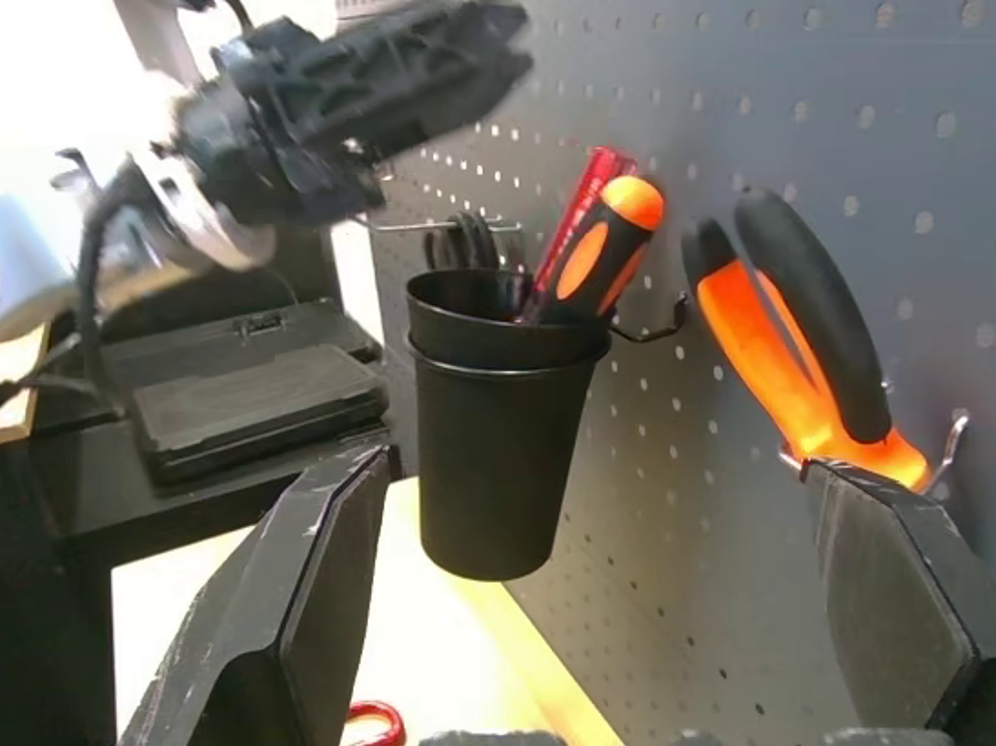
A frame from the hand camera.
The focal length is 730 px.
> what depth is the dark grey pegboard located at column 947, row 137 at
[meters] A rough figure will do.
roughly 0.18 meters
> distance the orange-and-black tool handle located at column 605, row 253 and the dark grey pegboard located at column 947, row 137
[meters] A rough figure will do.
roughly 0.10 meters
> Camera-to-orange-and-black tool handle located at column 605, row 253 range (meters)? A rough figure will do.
roughly 0.24 meters
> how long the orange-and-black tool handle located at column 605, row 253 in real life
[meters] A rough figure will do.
roughly 0.05 meters
